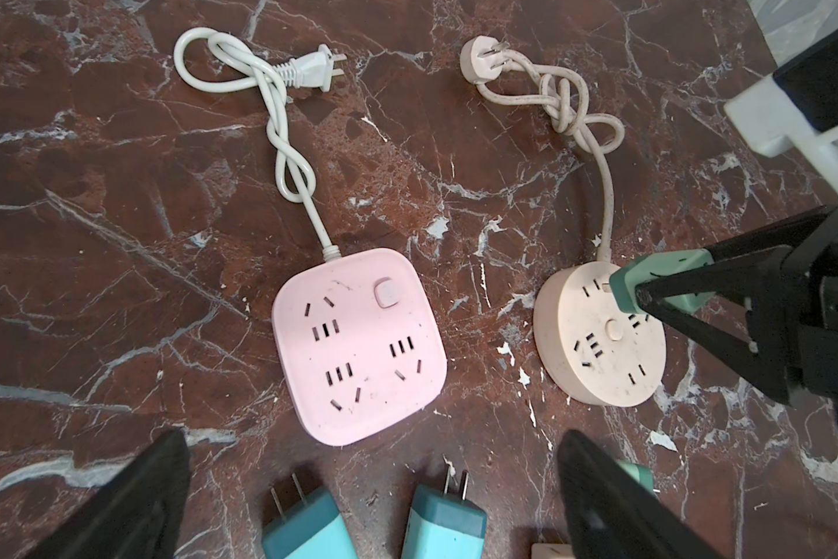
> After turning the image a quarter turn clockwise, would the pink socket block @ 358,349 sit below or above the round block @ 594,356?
above
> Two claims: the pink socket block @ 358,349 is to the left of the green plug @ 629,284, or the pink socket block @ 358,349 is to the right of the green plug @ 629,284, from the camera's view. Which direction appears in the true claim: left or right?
left
